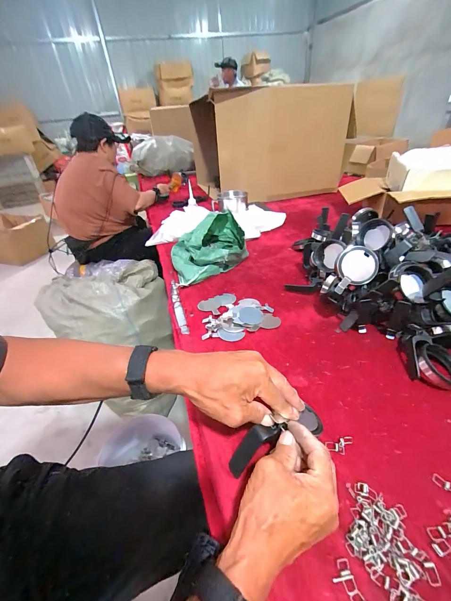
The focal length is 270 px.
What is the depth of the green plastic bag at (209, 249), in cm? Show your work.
Edges: (171, 260), (244, 232)
Actual size ~ 23.2 cm
Apparent size = sqrt((244 - 171)**2 + (260 - 232)**2) = 78 px
Distance = focal length * actual size / apparent size = 270 * 23.2 / 78 = 80.3 cm
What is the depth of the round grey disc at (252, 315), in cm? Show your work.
Edges: (238, 315), (263, 315)
Actual size ~ 5.7 cm
Apparent size = 263 - 238 = 25 px
Distance = focal length * actual size / apparent size = 270 * 5.7 / 25 = 61.6 cm
